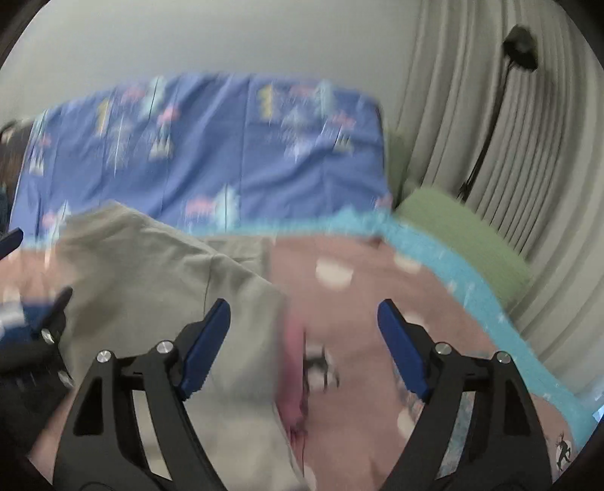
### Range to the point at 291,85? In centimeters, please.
66.5 centimeters.

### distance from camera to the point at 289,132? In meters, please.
0.681 meters.

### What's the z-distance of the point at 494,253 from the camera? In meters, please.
0.488 meters.

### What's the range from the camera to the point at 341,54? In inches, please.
29.7 inches.

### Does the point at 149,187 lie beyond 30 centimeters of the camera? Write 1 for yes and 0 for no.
1

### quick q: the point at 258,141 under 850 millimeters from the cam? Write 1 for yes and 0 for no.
1

